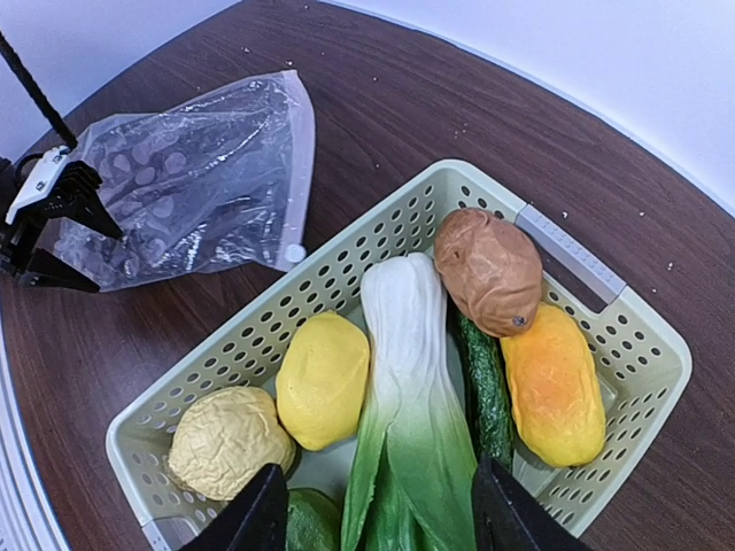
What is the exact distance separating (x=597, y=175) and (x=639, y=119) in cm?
12.0

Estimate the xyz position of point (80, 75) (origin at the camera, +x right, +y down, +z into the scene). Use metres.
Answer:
(-0.579, -0.392, 0.550)

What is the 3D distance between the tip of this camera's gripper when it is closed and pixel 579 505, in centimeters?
13.6

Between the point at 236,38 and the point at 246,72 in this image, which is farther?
the point at 236,38

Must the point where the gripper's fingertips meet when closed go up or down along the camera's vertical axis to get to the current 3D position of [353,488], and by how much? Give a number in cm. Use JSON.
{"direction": "down", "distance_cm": 5.8}

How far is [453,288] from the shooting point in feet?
0.739

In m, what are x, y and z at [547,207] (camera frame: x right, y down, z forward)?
(0.157, -0.059, 0.324)

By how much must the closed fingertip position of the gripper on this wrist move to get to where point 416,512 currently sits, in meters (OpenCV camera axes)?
(0.017, 0.051, 0.056)

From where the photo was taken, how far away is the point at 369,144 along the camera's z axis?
38.3cm

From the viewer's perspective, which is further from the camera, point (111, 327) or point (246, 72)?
point (246, 72)

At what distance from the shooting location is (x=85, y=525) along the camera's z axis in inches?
8.75

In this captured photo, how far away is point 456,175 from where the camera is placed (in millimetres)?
249

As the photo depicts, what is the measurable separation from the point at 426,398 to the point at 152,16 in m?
0.854

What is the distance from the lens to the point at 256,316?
217mm

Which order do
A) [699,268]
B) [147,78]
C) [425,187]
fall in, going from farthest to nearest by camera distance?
[147,78]
[699,268]
[425,187]

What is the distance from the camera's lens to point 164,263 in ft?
1.084

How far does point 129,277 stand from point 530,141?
426mm

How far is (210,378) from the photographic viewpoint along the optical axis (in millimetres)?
223

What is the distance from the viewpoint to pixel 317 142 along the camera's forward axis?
1.287ft

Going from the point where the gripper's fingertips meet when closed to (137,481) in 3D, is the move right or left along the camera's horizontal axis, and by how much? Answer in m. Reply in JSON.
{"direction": "left", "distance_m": 0.136}

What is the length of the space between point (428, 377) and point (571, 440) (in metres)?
0.090

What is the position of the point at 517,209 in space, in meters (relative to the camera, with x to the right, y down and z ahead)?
(0.089, -0.039, 0.227)

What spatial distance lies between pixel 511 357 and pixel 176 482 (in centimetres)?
22.5

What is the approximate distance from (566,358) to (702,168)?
0.335m

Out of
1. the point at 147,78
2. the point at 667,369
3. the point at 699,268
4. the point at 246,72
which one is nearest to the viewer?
the point at 667,369

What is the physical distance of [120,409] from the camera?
273 mm

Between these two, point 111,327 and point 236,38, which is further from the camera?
point 236,38
